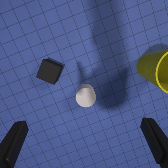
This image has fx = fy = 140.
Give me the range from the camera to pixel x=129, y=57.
Roughly 33.2 centimeters.

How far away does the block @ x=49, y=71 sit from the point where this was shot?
Maybe 29.4 centimeters.

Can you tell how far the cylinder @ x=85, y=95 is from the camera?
Estimated at 30.3 centimeters.

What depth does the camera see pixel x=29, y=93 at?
Maybe 34.5 centimeters.

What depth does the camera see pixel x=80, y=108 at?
Close to 35.6 centimeters.

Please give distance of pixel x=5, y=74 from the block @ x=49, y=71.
Just about 12.0 centimeters.

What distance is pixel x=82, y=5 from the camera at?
Maybe 30.7 centimeters.

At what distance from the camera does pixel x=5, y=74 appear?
Maybe 33.4 centimeters.

